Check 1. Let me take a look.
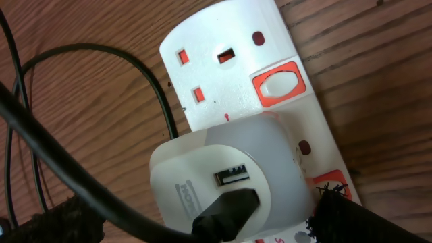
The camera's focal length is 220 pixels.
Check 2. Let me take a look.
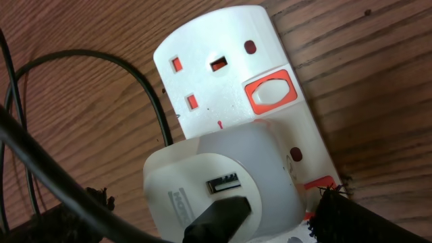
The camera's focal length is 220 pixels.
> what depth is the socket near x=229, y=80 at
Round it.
Looking through the camera, the socket near x=229, y=80 is about 4 inches away.
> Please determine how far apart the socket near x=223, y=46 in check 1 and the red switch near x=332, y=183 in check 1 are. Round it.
The distance from the socket near x=223, y=46 in check 1 to the red switch near x=332, y=183 in check 1 is 3 inches.
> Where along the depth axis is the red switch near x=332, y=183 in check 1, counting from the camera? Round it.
Relative to the camera, the red switch near x=332, y=183 in check 1 sits at a depth of 4 inches.
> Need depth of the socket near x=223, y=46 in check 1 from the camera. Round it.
The socket near x=223, y=46 in check 1 sits 4 inches from the camera.
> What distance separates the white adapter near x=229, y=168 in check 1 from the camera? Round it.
Along the camera's viewing axis, the white adapter near x=229, y=168 in check 1 is 3 inches out.
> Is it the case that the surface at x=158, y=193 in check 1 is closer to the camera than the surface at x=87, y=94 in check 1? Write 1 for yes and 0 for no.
1
